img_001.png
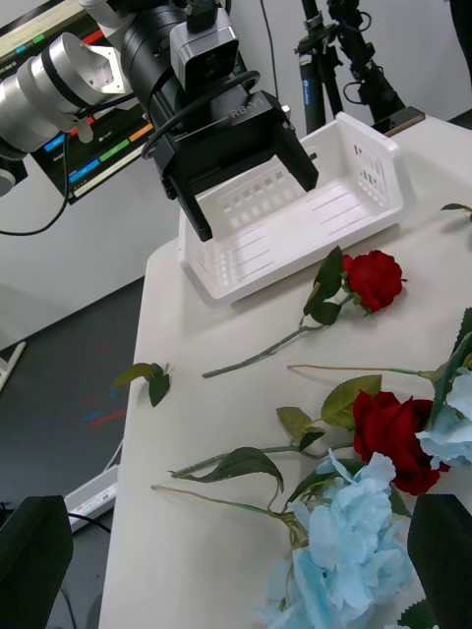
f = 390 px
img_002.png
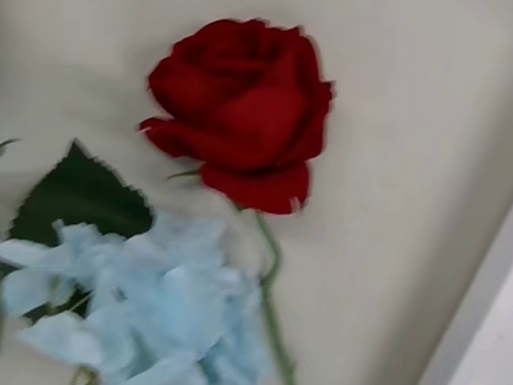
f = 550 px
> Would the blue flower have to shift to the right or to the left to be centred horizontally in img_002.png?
right
